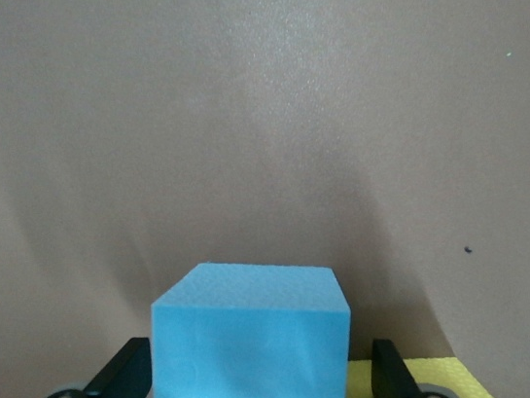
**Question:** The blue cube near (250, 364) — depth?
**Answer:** 112 mm

